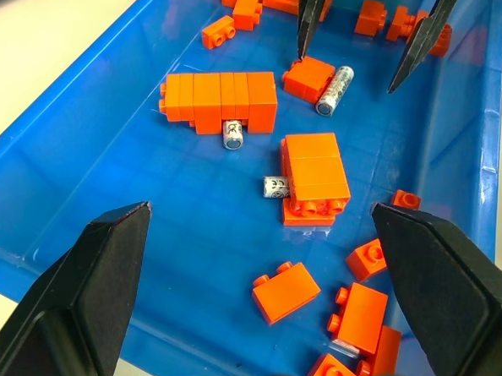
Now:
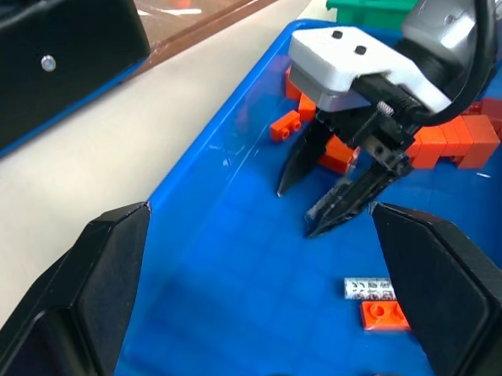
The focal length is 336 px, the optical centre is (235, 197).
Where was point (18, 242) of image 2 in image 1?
out of view
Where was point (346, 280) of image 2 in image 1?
[268, 178]
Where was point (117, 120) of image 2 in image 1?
[30, 23]
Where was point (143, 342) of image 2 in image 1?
[54, 246]
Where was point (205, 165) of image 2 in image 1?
[123, 60]
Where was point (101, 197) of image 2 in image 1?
[11, 103]
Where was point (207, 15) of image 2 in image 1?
out of view
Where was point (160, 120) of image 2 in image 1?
[81, 25]
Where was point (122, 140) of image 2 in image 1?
[37, 45]
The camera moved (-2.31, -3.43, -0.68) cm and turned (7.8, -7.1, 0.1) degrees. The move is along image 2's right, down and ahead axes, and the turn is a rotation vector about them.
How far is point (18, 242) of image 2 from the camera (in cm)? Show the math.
Match in image 1: out of view, so can't triangulate
Depth ~ 25.8 cm
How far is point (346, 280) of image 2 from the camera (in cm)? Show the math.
Match in image 1: (268, 178)
Lens distortion: small
Corrected for the turn = (268, 178) rotated by (-7.8, 7.1, -0.1) degrees = (311, 224)
Shift in y = 224 - 280 = -56 px
Pixels from centre = 224 - 197 = 27 px
Depth = (focal length * move down - pixels from centre * move ahead) / shift = (336 * (-3.43) - 27 * (-0.68)) / (-56) = (-1152.48 - (-18.36)) / (-56) = -1134.12 / (-56) = 20.3 cm
